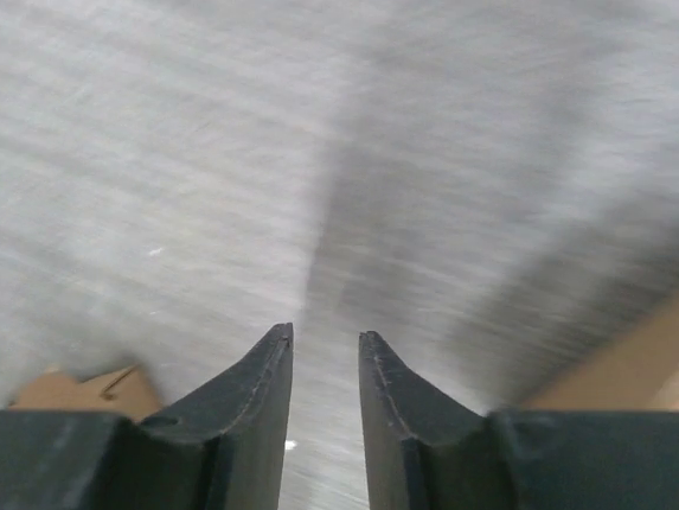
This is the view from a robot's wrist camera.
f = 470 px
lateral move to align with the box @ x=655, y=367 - 9.0 cm to the right.
